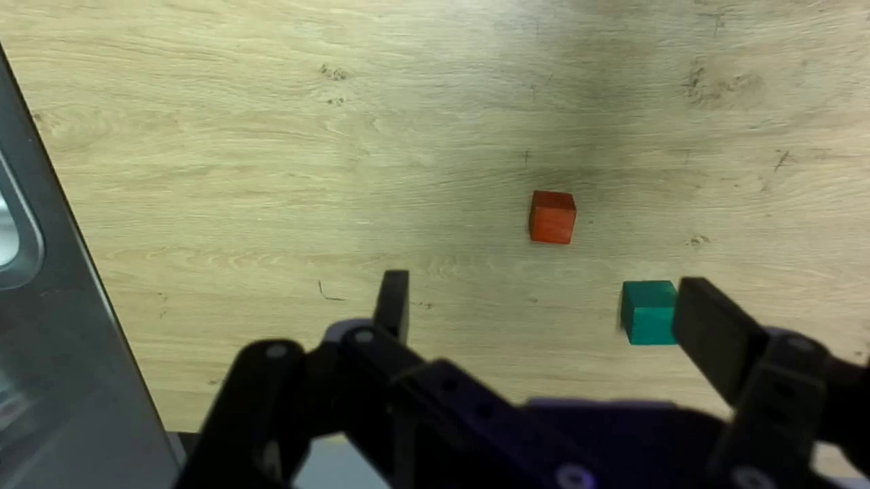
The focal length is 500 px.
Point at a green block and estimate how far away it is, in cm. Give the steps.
Pixel: (648, 296)
Endpoints: (648, 281), (648, 344)
Size in the image = 344 - 281 = 63 px
True size ≈ 6.8 cm
Depth = focal length × true size / size in the image = 500 × 6.8 / 63 = 54.0 cm
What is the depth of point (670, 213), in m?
0.507
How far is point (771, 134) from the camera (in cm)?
46.1
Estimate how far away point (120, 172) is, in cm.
54.5
